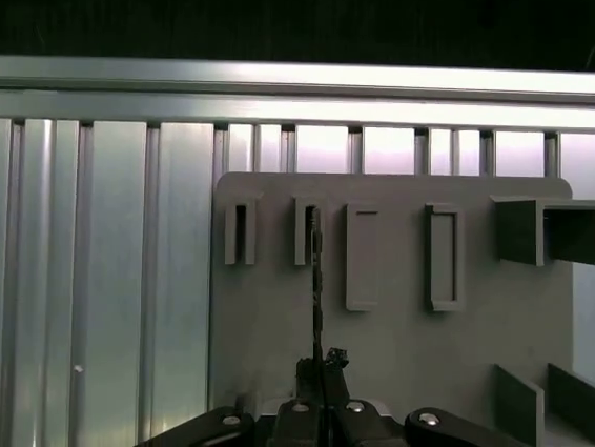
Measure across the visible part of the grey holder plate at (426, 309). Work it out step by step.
Physical size ~ 20.7 cm
Opposite edges: (211, 301), (571, 312)
Size in pixels = sqrt((571 - 211)**2 + (312 - 301)**2) = 360 px
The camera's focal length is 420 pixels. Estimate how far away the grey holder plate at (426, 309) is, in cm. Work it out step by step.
Distance from the camera = focal length * physical size / size in pixels = 420 * 20.7 / 360 = 24.1 cm
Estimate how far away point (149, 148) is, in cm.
24.4
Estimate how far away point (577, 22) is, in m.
1.072
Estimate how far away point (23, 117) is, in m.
0.241
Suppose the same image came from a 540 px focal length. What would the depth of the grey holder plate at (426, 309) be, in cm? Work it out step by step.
Distance from the camera = focal length * physical size / size in pixels = 540 * 20.7 / 360 = 31.1 cm
